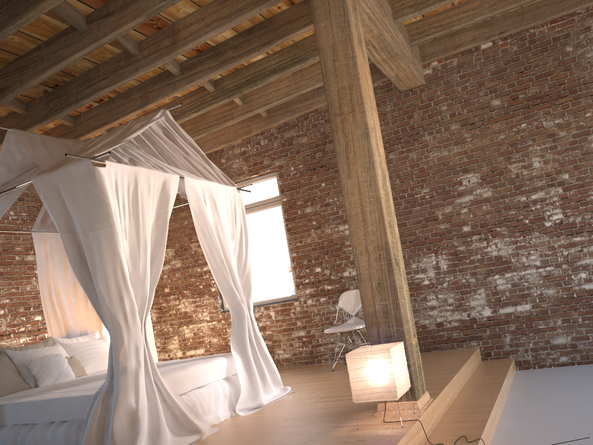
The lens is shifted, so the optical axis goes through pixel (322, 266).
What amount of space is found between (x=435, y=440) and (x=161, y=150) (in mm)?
3471

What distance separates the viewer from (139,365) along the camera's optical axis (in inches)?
139

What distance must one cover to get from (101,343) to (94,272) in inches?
97.4

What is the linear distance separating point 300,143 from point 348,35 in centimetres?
315

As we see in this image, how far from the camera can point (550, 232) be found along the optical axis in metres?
5.55

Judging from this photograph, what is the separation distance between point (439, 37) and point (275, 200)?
288 centimetres

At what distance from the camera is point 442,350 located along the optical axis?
606 centimetres

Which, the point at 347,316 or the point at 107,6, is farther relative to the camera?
the point at 347,316

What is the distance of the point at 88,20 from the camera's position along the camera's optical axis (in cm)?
425

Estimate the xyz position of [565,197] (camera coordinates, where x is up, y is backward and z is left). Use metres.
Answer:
(0.74, -5.48, -2.61)

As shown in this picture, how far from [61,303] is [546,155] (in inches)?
217

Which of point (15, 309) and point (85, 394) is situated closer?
point (85, 394)

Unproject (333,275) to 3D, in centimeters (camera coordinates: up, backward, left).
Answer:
(-11, -663, -16)

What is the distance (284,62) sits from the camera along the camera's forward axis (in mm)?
5480

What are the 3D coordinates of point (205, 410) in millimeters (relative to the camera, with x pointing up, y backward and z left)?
(-1175, -4177, 944)

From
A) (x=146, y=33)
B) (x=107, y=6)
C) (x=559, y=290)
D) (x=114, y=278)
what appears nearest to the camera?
(x=114, y=278)

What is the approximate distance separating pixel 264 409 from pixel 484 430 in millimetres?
1900

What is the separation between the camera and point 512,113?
5679 mm

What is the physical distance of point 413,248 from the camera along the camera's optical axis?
6.19 m

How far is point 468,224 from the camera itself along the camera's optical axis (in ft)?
19.4

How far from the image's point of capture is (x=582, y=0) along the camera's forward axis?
5317mm

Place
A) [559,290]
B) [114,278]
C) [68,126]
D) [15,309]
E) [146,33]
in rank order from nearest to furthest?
1. [114,278]
2. [146,33]
3. [559,290]
4. [68,126]
5. [15,309]

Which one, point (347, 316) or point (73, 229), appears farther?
point (347, 316)
